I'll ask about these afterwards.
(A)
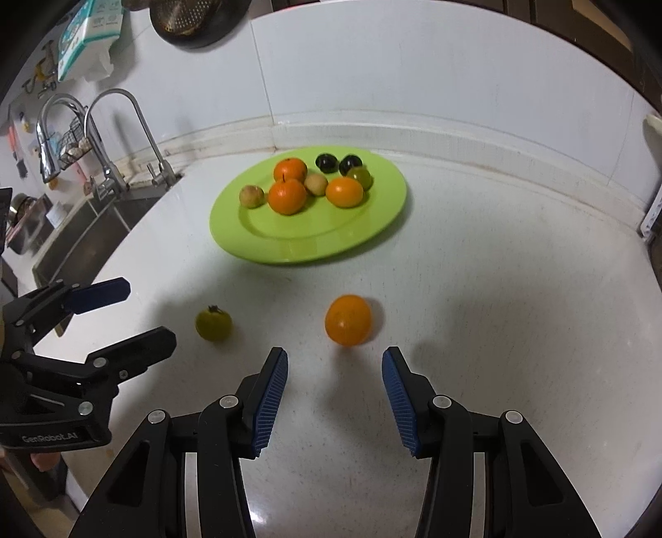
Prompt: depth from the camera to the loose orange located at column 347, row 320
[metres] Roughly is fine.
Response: The estimated depth of the loose orange located at column 347, row 320 from the camera is 0.16 metres.

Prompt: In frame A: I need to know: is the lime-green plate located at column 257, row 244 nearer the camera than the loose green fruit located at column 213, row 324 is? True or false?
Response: False.

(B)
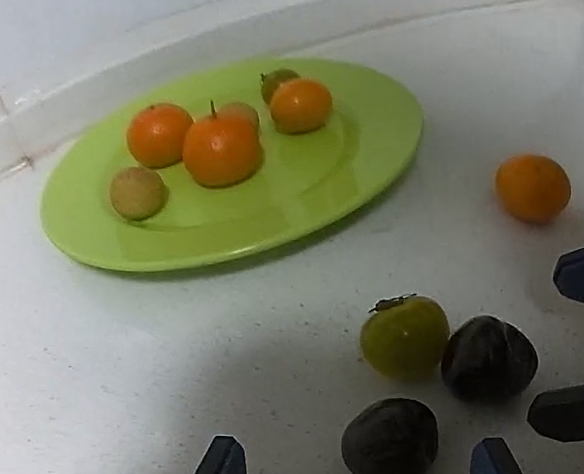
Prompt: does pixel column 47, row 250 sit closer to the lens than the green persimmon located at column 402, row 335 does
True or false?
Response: False.

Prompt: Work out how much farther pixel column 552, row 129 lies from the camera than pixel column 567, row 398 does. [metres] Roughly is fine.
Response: With pixel column 567, row 398 set to zero depth, pixel column 552, row 129 sits at 0.18 metres.

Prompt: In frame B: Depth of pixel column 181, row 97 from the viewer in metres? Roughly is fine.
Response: Pixel column 181, row 97 appears at a camera distance of 0.35 metres.

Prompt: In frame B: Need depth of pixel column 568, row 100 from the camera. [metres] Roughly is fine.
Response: Pixel column 568, row 100 sits 0.31 metres from the camera.

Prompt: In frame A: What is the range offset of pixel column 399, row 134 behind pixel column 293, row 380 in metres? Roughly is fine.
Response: The range offset of pixel column 399, row 134 beyond pixel column 293, row 380 is 0.15 metres.

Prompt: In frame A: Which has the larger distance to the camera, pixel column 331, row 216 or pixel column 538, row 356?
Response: Of pixel column 331, row 216 and pixel column 538, row 356, the camera is farther from pixel column 331, row 216.

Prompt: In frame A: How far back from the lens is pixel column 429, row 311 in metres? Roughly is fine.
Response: The range from the camera to pixel column 429, row 311 is 0.18 metres.

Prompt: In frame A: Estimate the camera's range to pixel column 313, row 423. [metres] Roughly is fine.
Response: The picture puts pixel column 313, row 423 at a depth of 0.14 metres.

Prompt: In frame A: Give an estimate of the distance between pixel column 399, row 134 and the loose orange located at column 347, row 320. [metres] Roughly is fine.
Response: distance from pixel column 399, row 134 to the loose orange located at column 347, row 320 is roughly 0.30 metres

